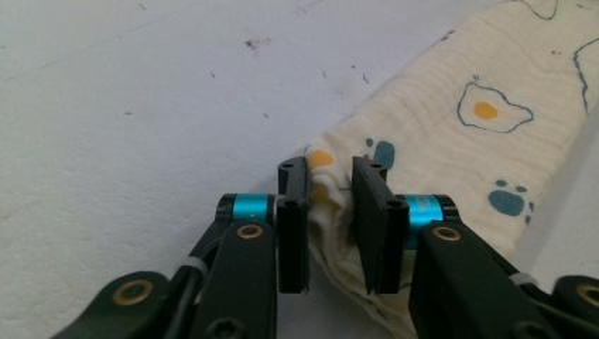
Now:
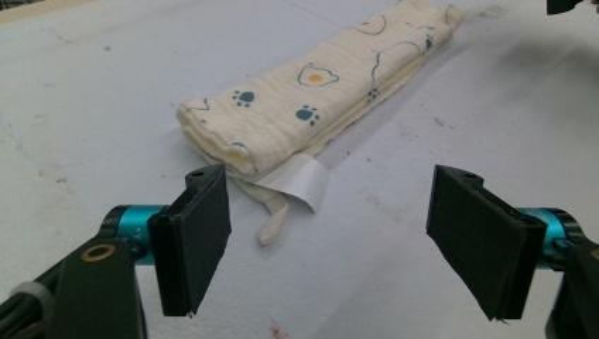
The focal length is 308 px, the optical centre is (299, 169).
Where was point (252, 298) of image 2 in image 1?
hidden
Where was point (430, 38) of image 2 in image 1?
out of view
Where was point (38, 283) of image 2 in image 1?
on the gripper
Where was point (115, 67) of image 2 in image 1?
out of view
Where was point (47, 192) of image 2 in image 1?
out of view
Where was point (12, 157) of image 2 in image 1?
out of view
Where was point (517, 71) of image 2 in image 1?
out of view
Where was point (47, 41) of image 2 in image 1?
out of view
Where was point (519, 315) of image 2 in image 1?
on the gripper
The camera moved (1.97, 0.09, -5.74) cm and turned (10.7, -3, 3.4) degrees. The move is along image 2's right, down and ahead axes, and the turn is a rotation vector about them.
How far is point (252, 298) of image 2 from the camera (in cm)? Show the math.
In image 1: hidden, so can't triangulate
Estimated depth: about 14.4 cm
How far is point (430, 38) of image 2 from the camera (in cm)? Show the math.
In image 1: out of view, so can't triangulate
Estimated depth: about 27.1 cm
